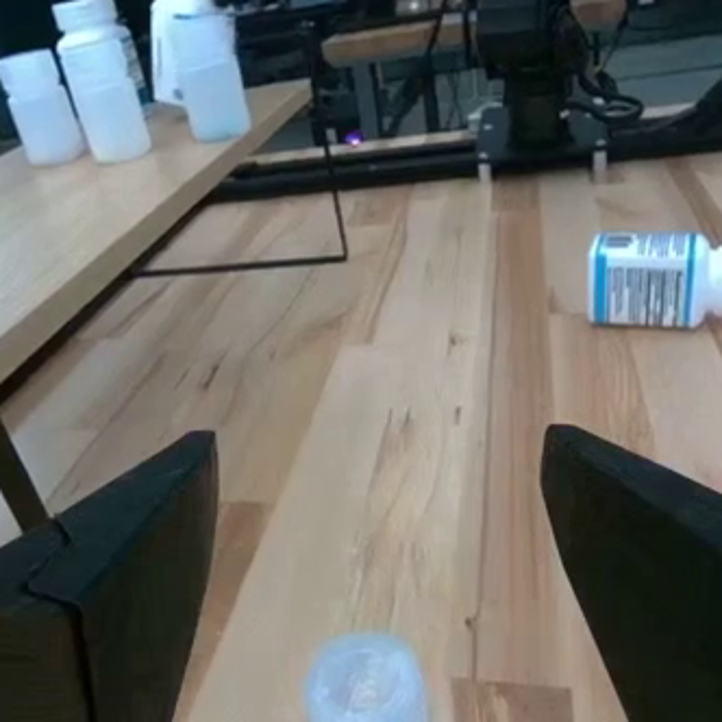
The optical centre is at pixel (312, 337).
### where is the bottle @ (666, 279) relative to the camera? answer as x, y, z in centimeters, using x right, y up, z forward.
(19.7, 3.2, 39.2)

